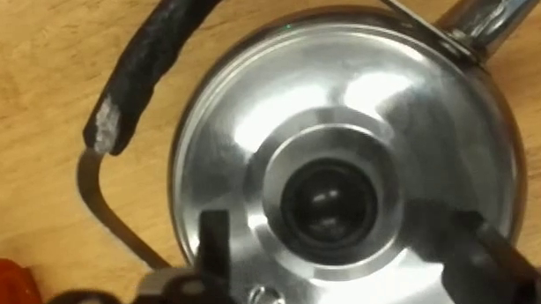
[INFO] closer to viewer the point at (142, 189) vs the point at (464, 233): The point at (464, 233)
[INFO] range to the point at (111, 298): 11.5 centimeters
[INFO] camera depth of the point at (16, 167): 28.1 centimeters
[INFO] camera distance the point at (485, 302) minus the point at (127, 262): -12.6 centimeters
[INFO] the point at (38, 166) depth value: 27.9 centimeters
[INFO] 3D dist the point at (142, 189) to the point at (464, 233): 15.0 centimeters
